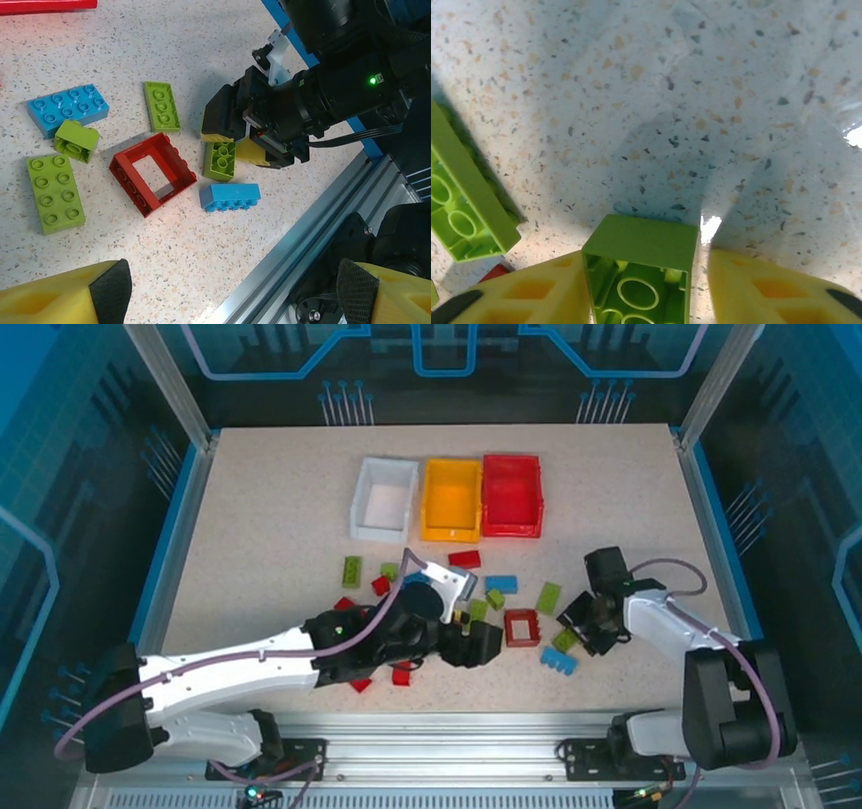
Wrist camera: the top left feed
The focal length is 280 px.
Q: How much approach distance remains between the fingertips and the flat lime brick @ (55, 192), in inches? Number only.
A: 5.1
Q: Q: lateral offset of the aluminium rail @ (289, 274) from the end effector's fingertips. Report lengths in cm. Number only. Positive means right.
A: +6.9
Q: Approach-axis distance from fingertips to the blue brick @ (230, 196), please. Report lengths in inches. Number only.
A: 7.7
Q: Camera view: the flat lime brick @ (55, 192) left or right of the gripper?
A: left
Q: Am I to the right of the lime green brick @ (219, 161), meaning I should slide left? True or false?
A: true
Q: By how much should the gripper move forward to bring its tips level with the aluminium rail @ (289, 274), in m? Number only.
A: 0.188
